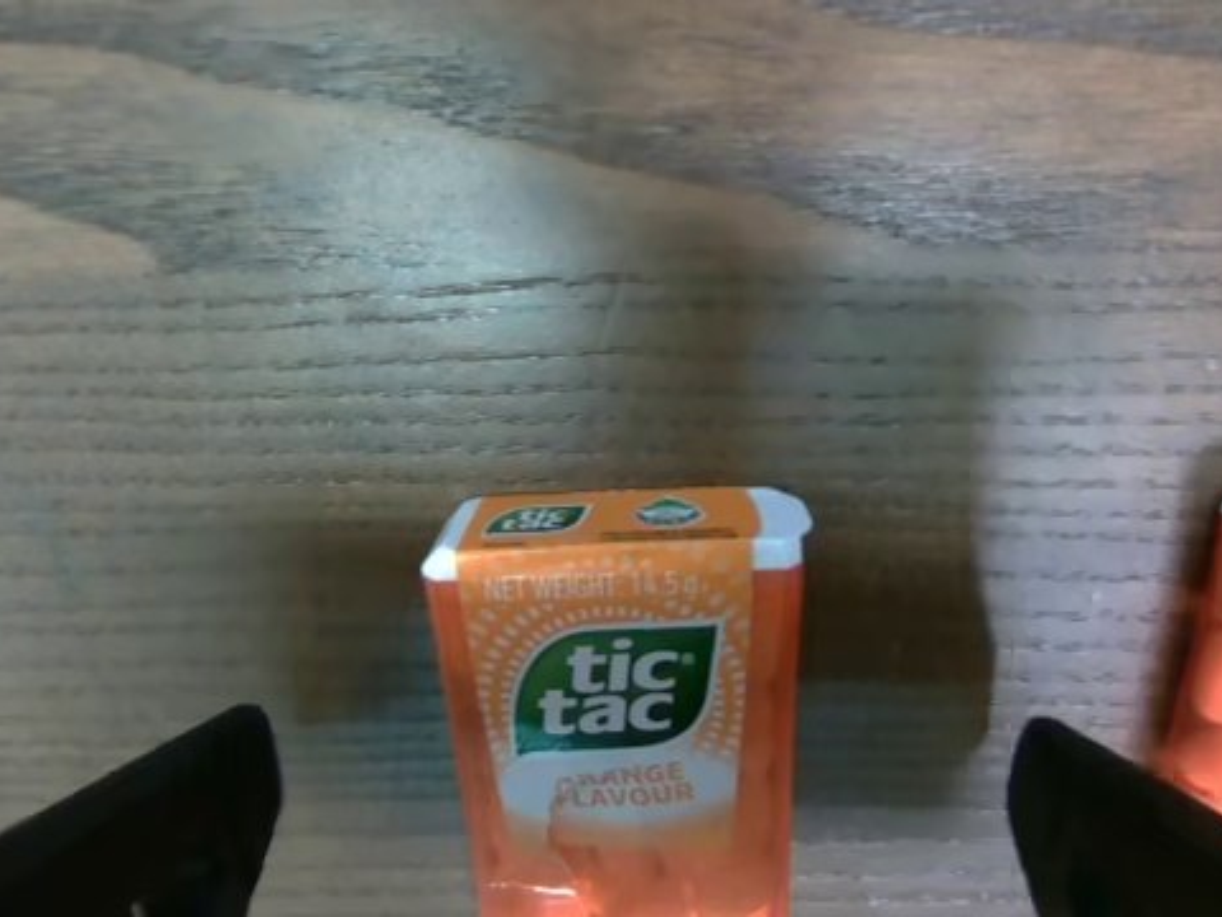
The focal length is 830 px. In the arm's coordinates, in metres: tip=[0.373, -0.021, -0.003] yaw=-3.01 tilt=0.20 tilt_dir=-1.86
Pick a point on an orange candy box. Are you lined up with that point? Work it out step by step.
Orange candy box: pixel (622, 689)
Where the gripper would land: (628, 766)
Offset right in the image ≈ -0.001 m
Offset up in the image ≈ 0.014 m
Image right, in the arm's axes = (cos(yaw), sin(yaw)) = (cos(-3.01), sin(-3.01)) = (-0.991, -0.131)
Image up, in the arm's axes = (-sin(yaw), cos(yaw)) = (0.131, -0.991)
Move = offset right × image right + offset up × image up = -0.001 × (-0.991, -0.131) + 0.014 × (0.131, -0.991) = (0.003, -0.014) m
New position = tip + move = (0.373, -0.021) + (0.003, -0.014) = (0.376, -0.035) m
Distance to move = √(0.003² + (-0.014)²) = 0.014 m
Lined up (within 0.02 m)? 0.014 < 0.02, so yes
